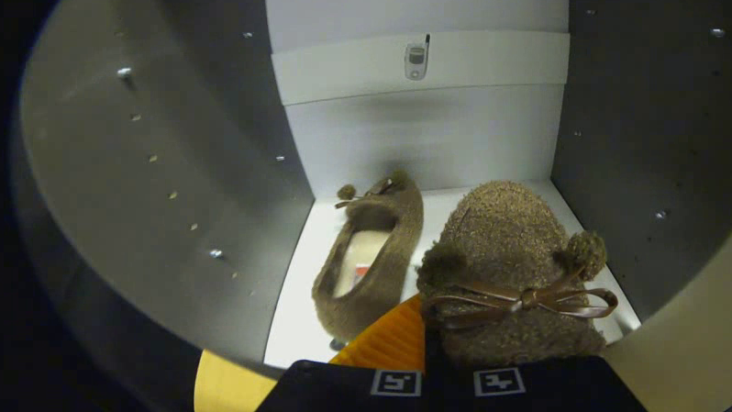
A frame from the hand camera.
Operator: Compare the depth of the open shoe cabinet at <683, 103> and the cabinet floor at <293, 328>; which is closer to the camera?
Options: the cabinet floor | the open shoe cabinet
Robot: the open shoe cabinet
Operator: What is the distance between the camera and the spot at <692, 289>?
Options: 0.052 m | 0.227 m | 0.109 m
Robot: 0.109 m
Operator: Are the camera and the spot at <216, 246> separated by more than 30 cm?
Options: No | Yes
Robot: No
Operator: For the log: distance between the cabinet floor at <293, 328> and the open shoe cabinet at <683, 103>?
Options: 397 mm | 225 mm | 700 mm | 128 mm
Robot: 397 mm
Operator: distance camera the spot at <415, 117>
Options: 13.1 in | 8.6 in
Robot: 13.1 in
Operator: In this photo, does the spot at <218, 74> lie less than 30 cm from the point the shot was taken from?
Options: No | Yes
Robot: Yes
